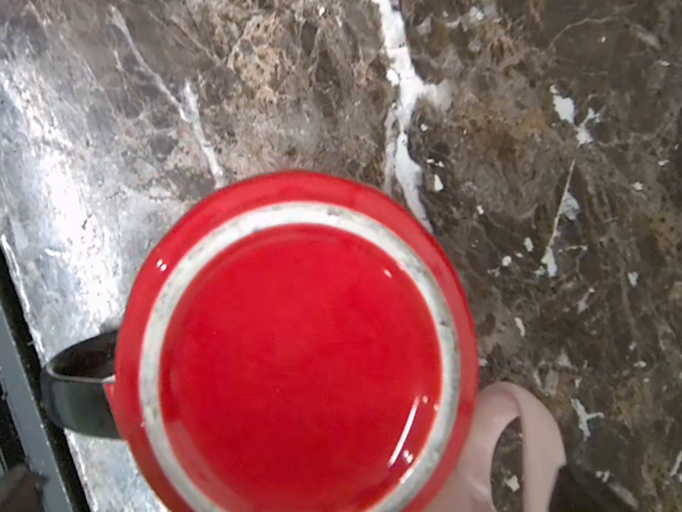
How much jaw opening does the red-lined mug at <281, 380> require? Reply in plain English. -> Edge to edge, the red-lined mug at <281, 380> spans 7.9 centimetres.
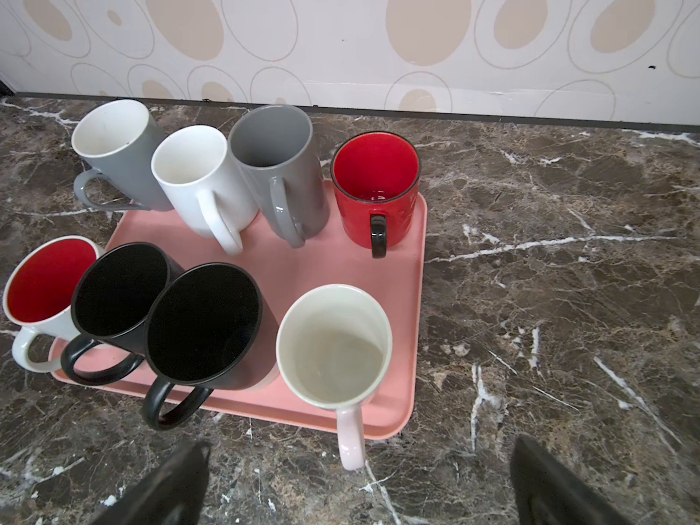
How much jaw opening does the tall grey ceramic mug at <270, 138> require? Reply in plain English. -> Edge to edge, the tall grey ceramic mug at <270, 138> spans 7.2 centimetres.
